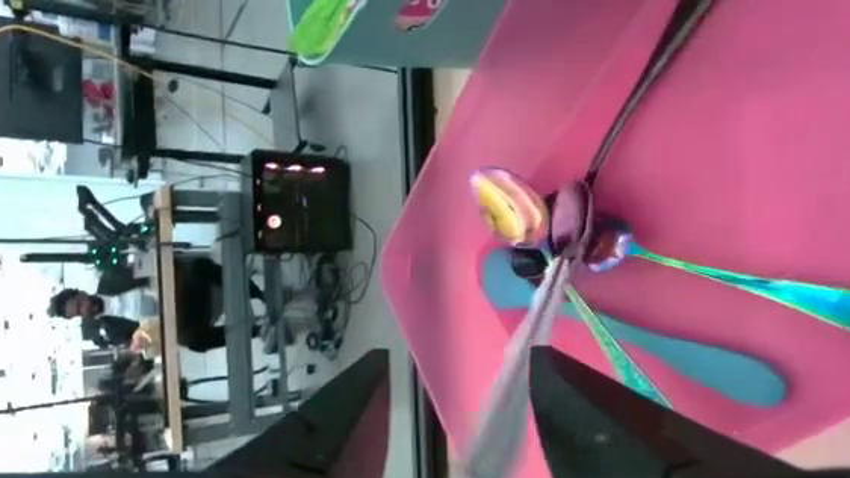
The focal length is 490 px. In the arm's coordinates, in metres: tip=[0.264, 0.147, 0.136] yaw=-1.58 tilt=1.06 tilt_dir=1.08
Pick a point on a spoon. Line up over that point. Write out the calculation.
Spoon: at (728, 371)
Spot straight below the gripper: (766, 340)
Gap right in the image ≈ -0.014 m
Gap up in the image ≈ -0.013 m
Image right, in the arm's axes = (cos(yaw), sin(yaw)) = (cos(-1.58), sin(-1.58)) = (-0.009, -1.000)
Image up, in the arm's axes = (-sin(yaw), cos(yaw)) = (1.000, -0.009)
Move = gap right · image right + gap up · image up = -0.014 · (-0.009, -1.000) + (-0.013) · (1.000, -0.009) = (-0.013, 0.014) m
Target = tip + move = (0.264, 0.147) + (-0.013, 0.014) = (0.251, 0.161) m
Length of the move = √((-0.013)² + 0.014²) = 0.019 m
Lined up to begin with (within 0.02 m)? 0.019 < 0.02, so yes
